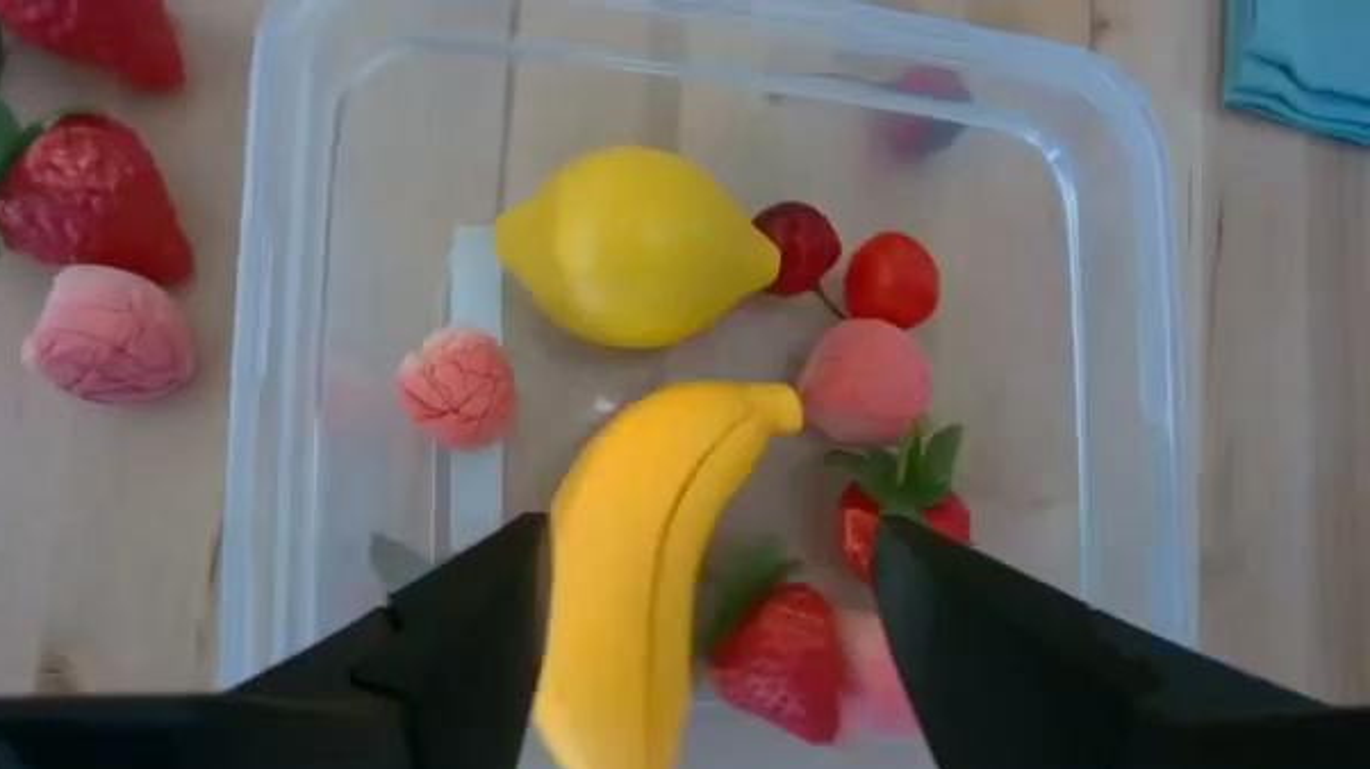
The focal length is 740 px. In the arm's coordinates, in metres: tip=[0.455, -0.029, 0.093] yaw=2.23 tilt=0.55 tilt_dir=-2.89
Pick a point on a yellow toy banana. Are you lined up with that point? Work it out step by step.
Yellow toy banana: at (629, 579)
Going straight down, the gripper lands at: (650, 541)
Gap right in the image ~ -0.004 m
Gap up in the image ~ -0.007 m
Image right, in the arm's axes = (cos(yaw), sin(yaw)) = (cos(2.23), sin(2.23)) = (-0.612, 0.790)
Image up, in the arm's axes = (-sin(yaw), cos(yaw)) = (-0.790, -0.612)
Move = gap right * image right + gap up * image up = -0.004 * (-0.612, 0.790) + (-0.007) * (-0.790, -0.612) = (0.008, 0.001) m
Target = tip + move = (0.455, -0.029) + (0.008, 0.001) = (0.463, -0.028) m
Distance to move = sqrt(0.008**2 + 0.001**2) = 0.008 m
Lined up (within 0.02 m)? 0.008 < 0.02, so yes
